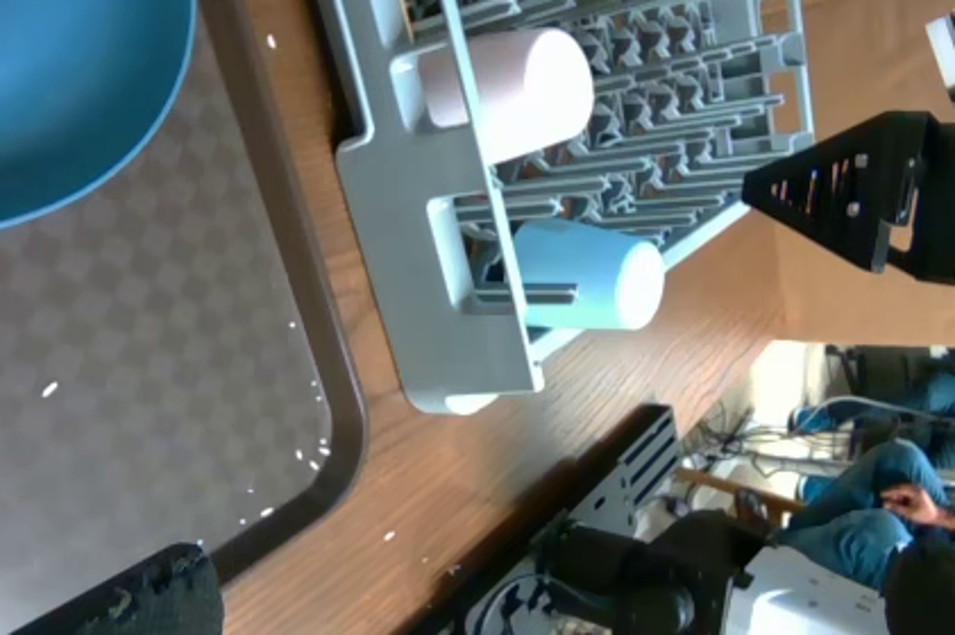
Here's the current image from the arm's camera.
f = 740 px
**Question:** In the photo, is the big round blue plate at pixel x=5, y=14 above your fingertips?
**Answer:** Yes.

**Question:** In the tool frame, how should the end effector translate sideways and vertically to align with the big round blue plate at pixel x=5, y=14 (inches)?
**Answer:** Go 8.1 in to the left and 2.1 in up.

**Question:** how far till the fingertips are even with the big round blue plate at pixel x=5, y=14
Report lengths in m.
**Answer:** 0.228 m in the pointing direction.

